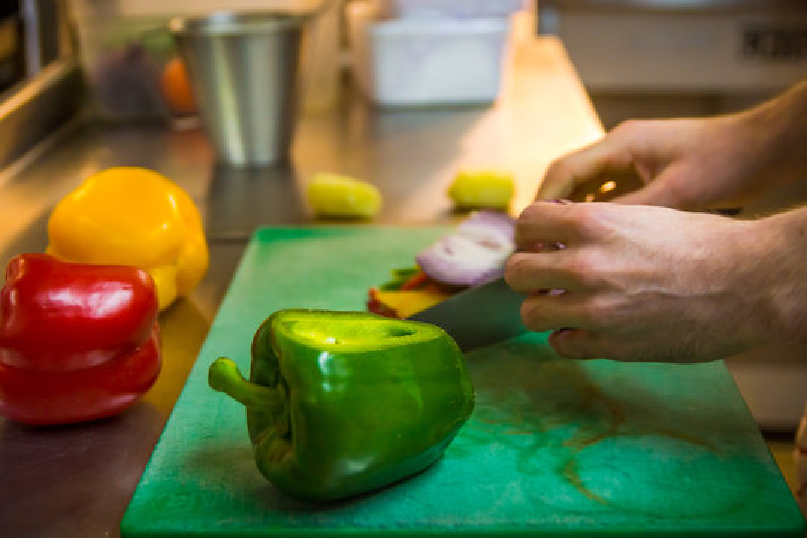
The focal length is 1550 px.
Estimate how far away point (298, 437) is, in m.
0.705
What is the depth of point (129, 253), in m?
0.872
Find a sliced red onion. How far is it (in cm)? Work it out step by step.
Location: (471, 250)
Edge pixels: (426, 274), (514, 226)
Apparent size = √((514 − 426)² + (274 − 226)²) = 100 px
Physical size ≈ 5.8 cm
Distance from the camera = focal length × physical size ÷ apparent size = 1550 × 5.8 ÷ 100 = 89.9 cm
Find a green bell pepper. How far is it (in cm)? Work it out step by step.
Location: (347, 399)
Edge pixels: (215, 387), (472, 393)
Apparent size = √((472 − 215)² + (393 − 387)²) = 257 px
Physical size ≈ 11.9 cm
Distance from the camera = focal length × physical size ÷ apparent size = 1550 × 11.9 ÷ 257 = 71.8 cm
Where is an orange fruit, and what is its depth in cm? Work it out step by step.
Location: (177, 87)
Edge pixels: (171, 60), (184, 112)
Apparent size = √((184 − 171)² + (112 − 60)²) = 54 px
Physical size ≈ 4.6 cm
Distance from the camera = focal length × physical size ÷ apparent size = 1550 × 4.6 ÷ 54 = 132.0 cm
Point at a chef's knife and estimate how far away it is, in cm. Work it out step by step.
Location: (478, 316)
Edge pixels: (410, 319), (520, 308)
Apparent size = √((520 − 410)² + (319 − 308)²) = 111 px
Physical size ≈ 6.2 cm
Distance from the camera = focal length × physical size ÷ apparent size = 1550 × 6.2 ÷ 111 = 86.6 cm
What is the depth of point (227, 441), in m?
0.774
